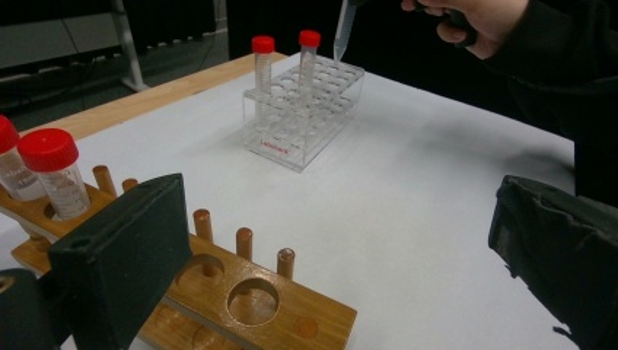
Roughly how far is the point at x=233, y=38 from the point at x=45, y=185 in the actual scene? About 150.8 centimeters.
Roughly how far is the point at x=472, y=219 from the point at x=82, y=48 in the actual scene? About 180.0 centimeters.
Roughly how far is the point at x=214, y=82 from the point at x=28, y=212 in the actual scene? About 42.8 centimeters.
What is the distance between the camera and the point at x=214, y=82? It's about 55.6 centimeters away.
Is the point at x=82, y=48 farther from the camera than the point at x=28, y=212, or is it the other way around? The point at x=82, y=48 is further.
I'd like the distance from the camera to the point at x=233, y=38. About 149.3 centimeters from the camera.
